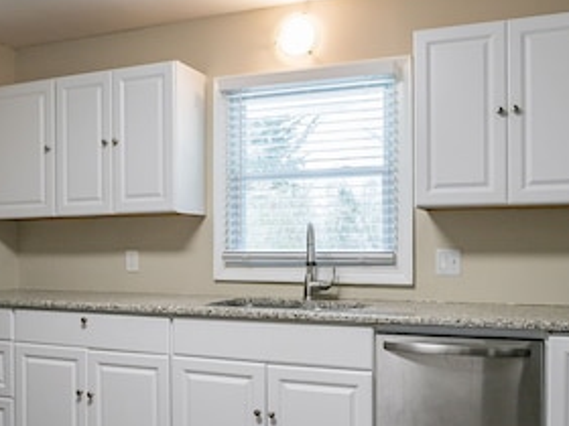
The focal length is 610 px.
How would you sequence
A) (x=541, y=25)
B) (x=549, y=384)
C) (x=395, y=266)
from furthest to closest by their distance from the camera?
1. (x=395, y=266)
2. (x=541, y=25)
3. (x=549, y=384)

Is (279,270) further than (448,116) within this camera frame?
Yes

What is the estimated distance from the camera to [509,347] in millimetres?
2161

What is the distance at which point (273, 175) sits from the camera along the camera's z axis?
10.9ft

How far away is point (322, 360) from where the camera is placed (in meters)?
2.45

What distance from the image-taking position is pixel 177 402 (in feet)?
8.84

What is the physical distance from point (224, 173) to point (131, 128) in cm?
55

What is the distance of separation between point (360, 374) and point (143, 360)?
1.03 meters

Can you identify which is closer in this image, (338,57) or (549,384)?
(549,384)

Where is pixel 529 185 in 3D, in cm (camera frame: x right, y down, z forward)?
(100, -11, 252)

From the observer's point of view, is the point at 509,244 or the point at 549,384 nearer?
the point at 549,384

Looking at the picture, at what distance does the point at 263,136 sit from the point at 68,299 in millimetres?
1344

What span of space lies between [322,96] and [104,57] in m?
1.44

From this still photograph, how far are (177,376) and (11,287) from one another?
5.70ft

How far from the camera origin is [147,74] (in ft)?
10.6

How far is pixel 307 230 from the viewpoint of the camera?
3124 mm

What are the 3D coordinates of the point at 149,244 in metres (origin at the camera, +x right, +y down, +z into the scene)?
(-0.80, 0.19, 3.57)

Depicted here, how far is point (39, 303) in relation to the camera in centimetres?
298

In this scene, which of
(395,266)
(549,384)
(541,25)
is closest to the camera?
(549,384)

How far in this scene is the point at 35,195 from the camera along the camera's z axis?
3485 mm

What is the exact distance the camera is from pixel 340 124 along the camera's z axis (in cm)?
318

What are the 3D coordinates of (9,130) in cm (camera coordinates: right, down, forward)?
(-162, -47, 357)

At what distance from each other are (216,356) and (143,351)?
39 cm
